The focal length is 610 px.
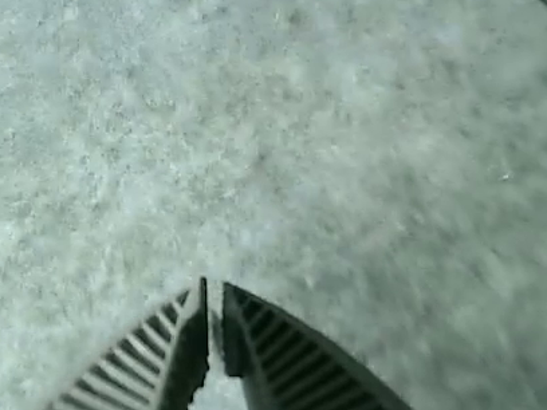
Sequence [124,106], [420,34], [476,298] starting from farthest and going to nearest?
[124,106]
[420,34]
[476,298]

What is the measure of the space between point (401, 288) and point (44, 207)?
0.11m

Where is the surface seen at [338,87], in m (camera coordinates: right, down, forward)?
(0.017, -0.030, 0.158)

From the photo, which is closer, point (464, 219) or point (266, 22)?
point (464, 219)

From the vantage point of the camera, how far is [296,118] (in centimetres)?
15.9

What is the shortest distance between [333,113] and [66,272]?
0.09 meters

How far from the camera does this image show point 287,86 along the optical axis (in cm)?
16.3

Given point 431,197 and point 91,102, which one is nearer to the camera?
point 431,197

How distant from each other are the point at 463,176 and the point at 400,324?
0.04m

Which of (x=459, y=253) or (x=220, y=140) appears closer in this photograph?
(x=459, y=253)

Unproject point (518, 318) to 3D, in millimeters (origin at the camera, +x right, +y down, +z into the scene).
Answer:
(51, 24, 129)

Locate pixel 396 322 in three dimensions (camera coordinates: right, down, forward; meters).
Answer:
(0.027, 0.026, 0.137)

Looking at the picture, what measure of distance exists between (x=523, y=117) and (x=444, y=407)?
2.62 inches

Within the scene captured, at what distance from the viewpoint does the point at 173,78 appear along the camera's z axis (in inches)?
6.98

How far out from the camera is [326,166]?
0.15 metres

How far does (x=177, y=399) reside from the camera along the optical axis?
101mm

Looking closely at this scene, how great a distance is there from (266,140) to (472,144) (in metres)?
0.05

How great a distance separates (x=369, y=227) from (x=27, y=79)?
0.409 ft

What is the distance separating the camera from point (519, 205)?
0.14 m

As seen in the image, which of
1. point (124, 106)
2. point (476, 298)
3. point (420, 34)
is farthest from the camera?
point (124, 106)

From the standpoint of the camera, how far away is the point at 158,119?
0.574ft

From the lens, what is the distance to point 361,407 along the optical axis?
92 millimetres

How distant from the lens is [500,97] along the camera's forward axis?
0.469ft
